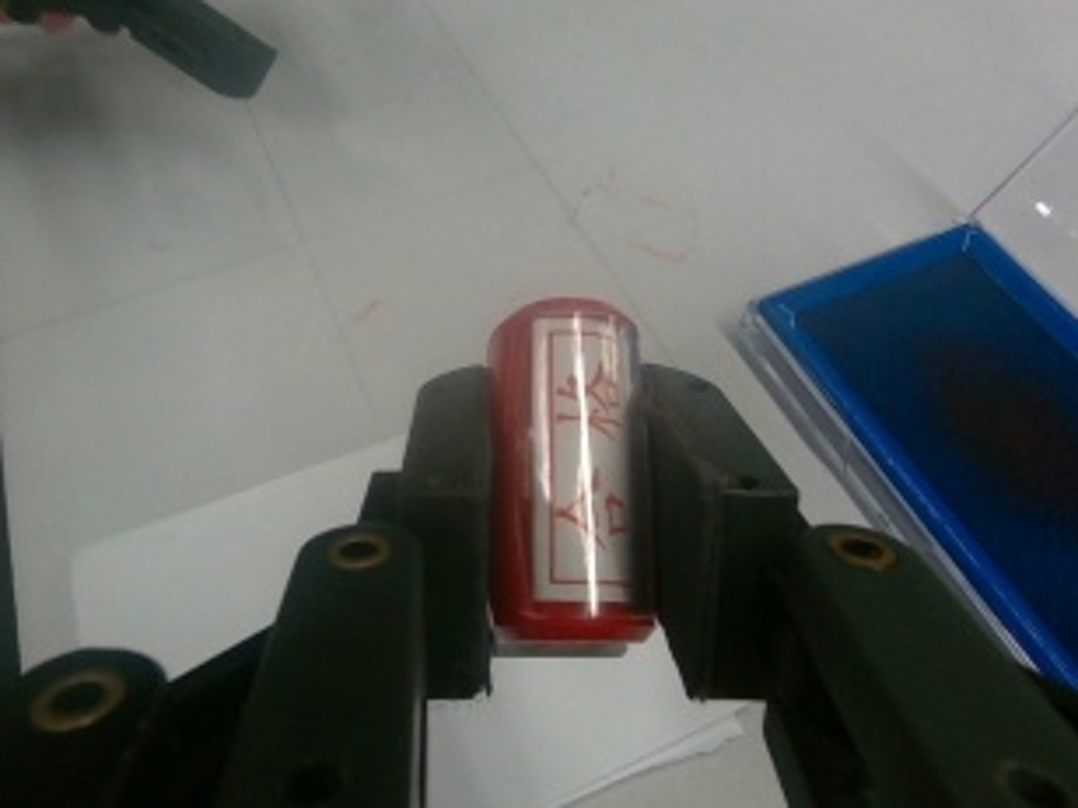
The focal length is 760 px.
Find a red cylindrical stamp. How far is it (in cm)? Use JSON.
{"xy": [572, 599], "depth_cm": 8.5}
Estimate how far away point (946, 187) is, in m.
0.28
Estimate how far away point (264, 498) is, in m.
0.22
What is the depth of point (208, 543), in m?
0.21
